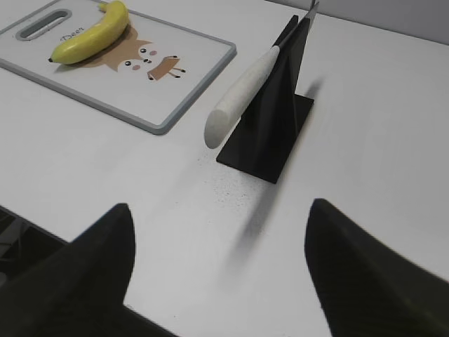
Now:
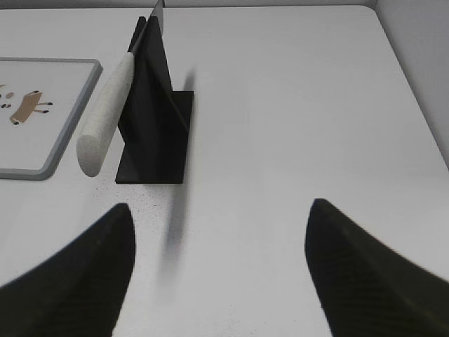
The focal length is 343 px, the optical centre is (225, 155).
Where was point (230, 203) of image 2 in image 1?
hidden
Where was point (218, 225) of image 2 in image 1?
[297, 237]
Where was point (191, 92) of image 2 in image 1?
[312, 100]
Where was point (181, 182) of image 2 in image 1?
[274, 182]
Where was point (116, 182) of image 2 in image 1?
[217, 160]
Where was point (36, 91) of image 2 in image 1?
[175, 56]
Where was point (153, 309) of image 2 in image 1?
[213, 287]
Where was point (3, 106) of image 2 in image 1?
[145, 60]
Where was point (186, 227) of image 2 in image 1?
[266, 226]
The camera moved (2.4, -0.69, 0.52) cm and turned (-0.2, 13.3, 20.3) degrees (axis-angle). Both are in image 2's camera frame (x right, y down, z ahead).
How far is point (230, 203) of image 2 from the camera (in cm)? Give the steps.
Same point in image 1: hidden, so can't triangulate
Depth ≈ 38.1 cm
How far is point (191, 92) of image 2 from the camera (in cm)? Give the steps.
Same point in image 1: (312, 100)
Lens distortion: small
Without the rotation = (312, 100) rotated by (0.2, -13.3, -20.3) degrees = (208, 88)
Disparity in x = 208 - 191 = 17 px
Pixels from centre = 208 - 225 = -17 px
Depth = (focal length * move right - pixels from centre * move ahead) / disparity = (343 * 2.4 - (-17) * 0.52) / 17 = (823.2 - (-8.84)) / 17 = 832.04 / 17 = 48.9 cm
